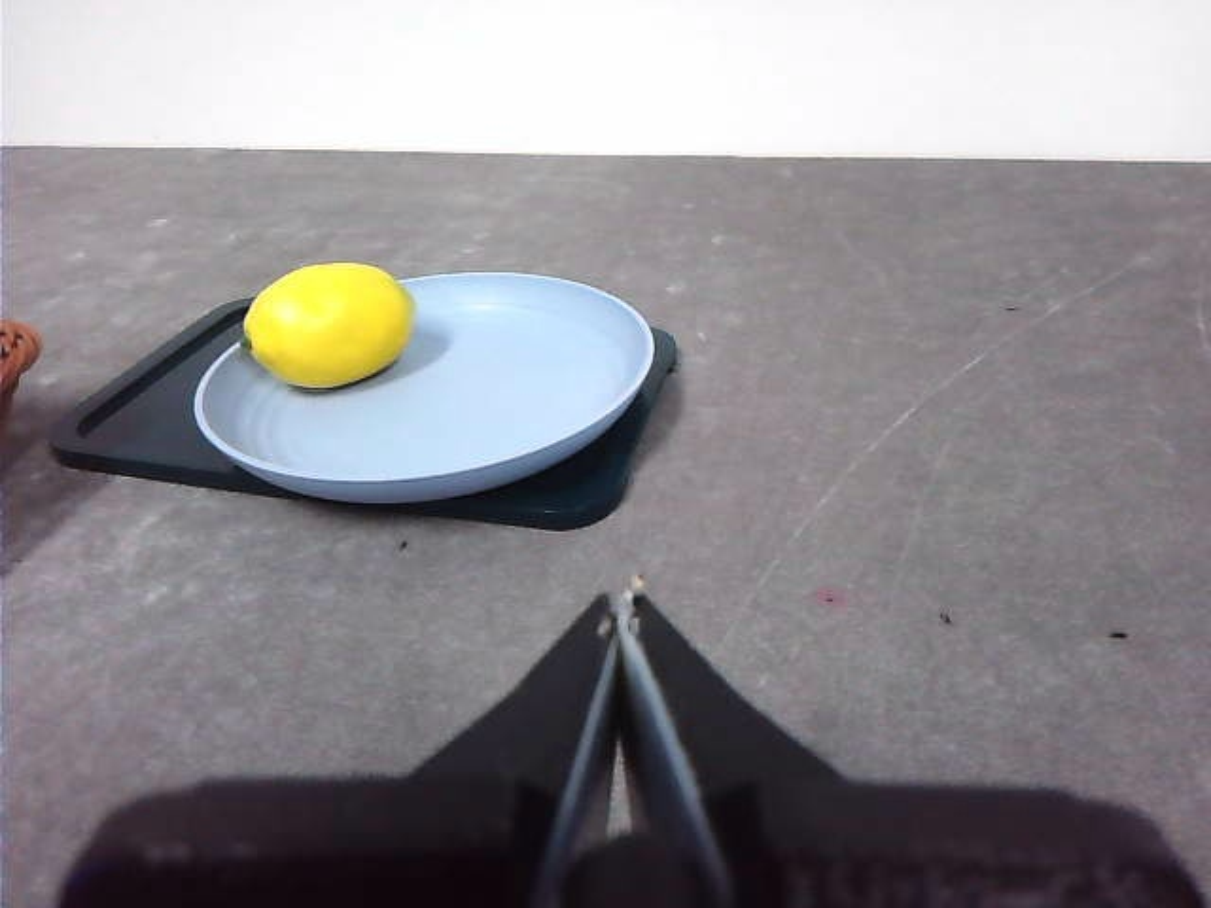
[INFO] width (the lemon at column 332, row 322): 0.07 metres
